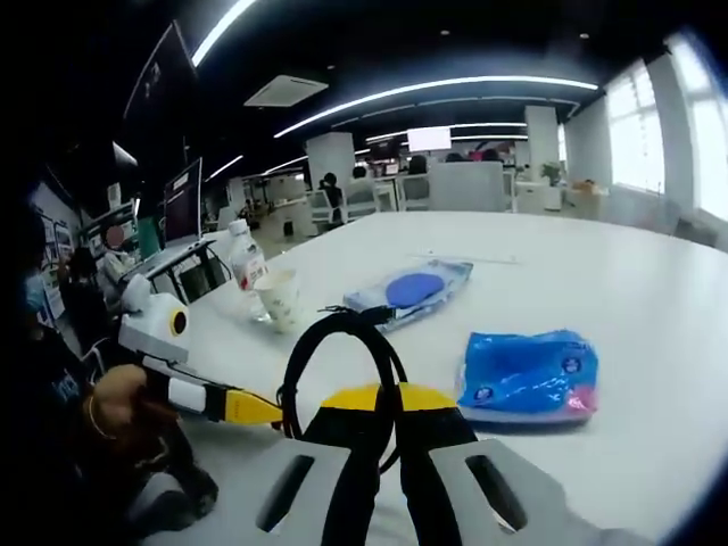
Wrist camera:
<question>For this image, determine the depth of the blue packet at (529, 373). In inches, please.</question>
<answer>6.7 inches</answer>
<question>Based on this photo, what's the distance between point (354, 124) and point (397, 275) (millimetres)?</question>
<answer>5712 millimetres</answer>
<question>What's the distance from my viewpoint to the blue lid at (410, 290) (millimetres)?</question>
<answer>385 millimetres</answer>
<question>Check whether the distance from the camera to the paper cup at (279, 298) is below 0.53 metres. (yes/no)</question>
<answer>Yes</answer>
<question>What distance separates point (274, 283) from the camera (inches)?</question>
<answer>13.5 inches</answer>
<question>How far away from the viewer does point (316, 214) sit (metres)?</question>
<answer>3.586 metres</answer>
